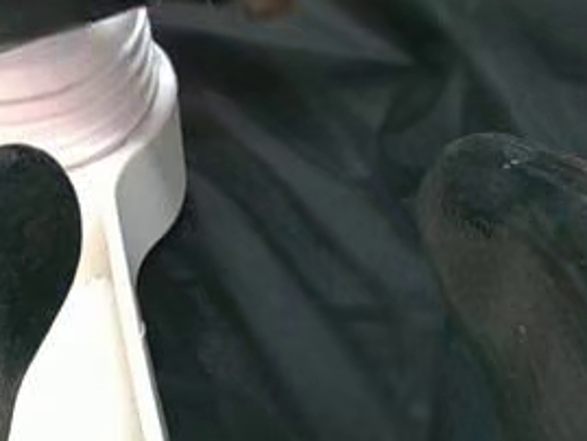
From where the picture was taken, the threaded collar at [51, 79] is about 0.18 m away.
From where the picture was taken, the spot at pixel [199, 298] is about 0.20 m away.
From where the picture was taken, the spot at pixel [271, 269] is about 0.20 m away.
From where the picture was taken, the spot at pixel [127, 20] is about 0.18 m away.
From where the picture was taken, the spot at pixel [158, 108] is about 0.20 m away.
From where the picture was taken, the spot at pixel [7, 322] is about 0.08 m away.
